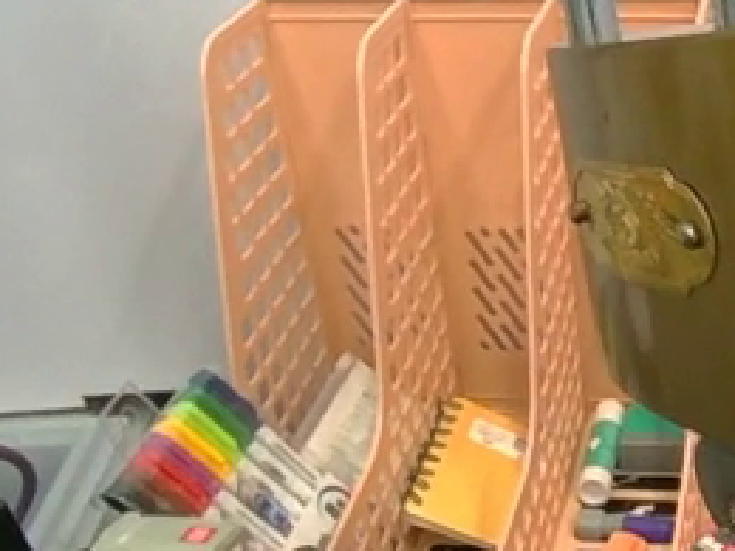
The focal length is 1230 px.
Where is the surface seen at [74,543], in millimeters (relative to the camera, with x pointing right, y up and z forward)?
(-167, -159, 760)

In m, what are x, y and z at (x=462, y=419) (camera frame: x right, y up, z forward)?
(0.057, -0.085, 0.731)

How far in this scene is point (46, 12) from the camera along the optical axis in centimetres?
75.8

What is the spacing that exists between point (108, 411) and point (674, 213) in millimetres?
781

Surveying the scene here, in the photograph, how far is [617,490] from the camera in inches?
27.42

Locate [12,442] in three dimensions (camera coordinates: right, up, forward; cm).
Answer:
(-22.6, -11.2, 86.8)

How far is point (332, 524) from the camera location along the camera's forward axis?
2.135 feet

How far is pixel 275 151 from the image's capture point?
2.339ft

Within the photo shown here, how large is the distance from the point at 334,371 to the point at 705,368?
64.5 centimetres

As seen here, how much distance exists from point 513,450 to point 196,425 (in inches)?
7.32

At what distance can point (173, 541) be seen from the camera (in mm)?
532

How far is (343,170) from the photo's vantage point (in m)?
0.728

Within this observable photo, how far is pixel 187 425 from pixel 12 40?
0.879 feet

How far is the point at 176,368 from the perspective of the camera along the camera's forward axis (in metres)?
0.865

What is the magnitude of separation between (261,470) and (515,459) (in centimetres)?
15.2

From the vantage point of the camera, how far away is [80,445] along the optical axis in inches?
33.55

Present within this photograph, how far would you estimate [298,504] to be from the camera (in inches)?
25.45

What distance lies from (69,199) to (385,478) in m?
0.286
